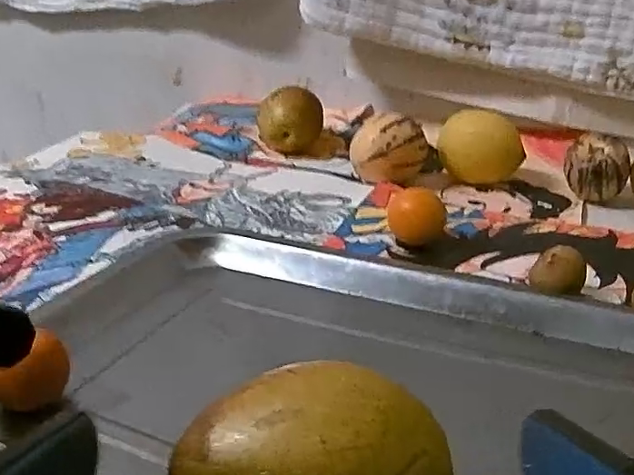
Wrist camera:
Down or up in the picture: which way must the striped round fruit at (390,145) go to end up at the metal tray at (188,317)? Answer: down
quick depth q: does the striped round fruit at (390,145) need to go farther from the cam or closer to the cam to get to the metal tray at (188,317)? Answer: closer
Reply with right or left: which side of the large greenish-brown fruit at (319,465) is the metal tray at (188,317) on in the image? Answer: left
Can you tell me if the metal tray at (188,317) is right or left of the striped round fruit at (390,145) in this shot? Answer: left
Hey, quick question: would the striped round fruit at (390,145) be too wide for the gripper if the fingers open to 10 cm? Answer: no
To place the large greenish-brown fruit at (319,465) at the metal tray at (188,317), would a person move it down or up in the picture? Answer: up
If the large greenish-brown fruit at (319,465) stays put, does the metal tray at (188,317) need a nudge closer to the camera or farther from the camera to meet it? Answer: closer
